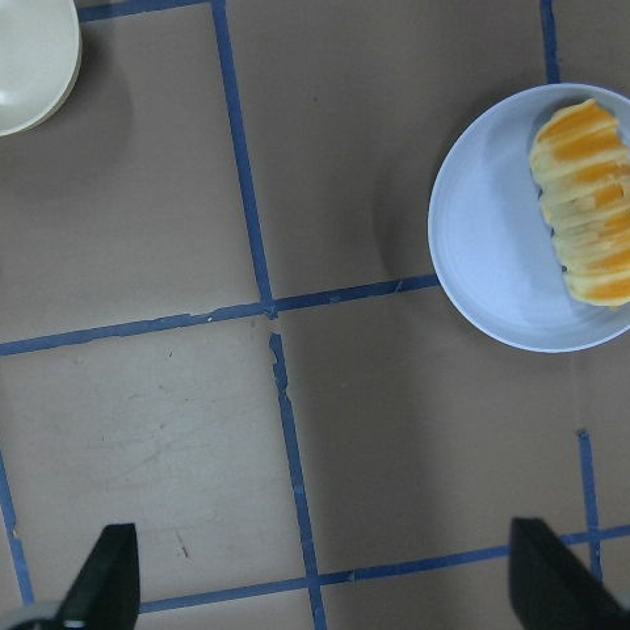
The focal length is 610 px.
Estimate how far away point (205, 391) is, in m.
0.495
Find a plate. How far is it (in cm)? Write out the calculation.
Pixel: (499, 272)
Endpoints: (557, 84), (557, 351)
Apparent span = 351 - 84 = 267 px
Physical span ≈ 19.9 cm
Distance = focal length × physical span / apparent span = 610 × 19.9 / 267 = 45.5 cm
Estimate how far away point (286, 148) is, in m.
0.469
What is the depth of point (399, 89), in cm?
46.5
